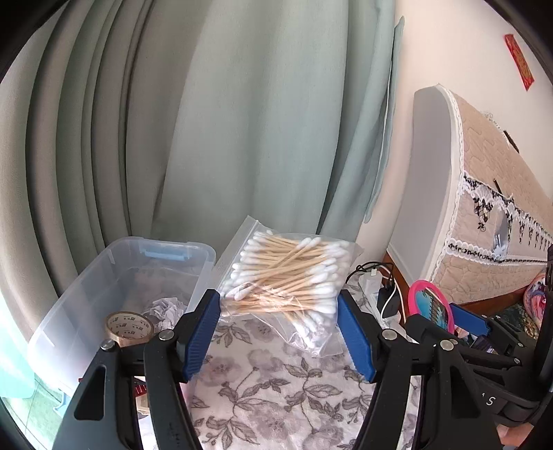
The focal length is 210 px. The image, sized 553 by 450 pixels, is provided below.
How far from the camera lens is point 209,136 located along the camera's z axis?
35.6 cm

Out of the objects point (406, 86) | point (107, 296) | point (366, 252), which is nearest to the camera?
point (107, 296)

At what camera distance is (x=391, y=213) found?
0.513 meters

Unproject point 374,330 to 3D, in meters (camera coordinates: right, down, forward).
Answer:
(0.043, 0.040, 0.078)

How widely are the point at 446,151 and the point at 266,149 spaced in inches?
14.58

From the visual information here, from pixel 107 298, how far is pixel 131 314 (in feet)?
0.191

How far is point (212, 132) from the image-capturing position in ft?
1.157

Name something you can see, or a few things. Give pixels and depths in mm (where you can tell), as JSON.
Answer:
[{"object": "mirror", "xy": [430, 306]}, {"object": "flowered cloth", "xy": [276, 387], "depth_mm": 281}, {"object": "grey-green curtain", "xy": [241, 121], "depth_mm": 356}]

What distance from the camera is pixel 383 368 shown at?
59 millimetres

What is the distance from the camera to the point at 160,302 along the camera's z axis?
1.078 feet

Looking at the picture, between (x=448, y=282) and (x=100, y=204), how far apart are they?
80.3 centimetres

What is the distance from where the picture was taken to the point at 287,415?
0.771ft

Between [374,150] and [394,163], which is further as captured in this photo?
[394,163]

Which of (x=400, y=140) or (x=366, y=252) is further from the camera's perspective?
(x=366, y=252)

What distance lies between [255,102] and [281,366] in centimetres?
48.2

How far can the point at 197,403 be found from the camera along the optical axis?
0.233 meters

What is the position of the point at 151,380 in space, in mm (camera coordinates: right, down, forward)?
(-41, 46, 49)

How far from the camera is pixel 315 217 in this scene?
46.3cm
